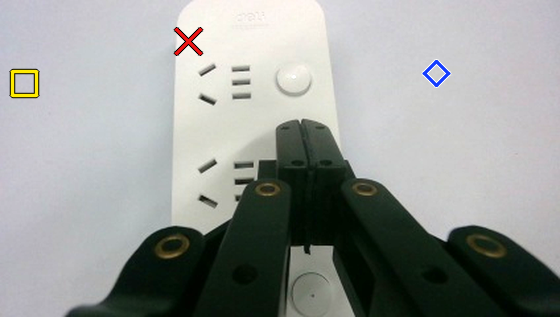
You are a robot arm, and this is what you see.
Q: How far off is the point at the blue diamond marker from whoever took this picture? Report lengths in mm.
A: approx. 158 millimetres
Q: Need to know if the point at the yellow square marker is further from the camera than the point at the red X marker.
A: yes
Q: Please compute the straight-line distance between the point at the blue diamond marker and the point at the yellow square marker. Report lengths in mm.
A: approx. 227 millimetres
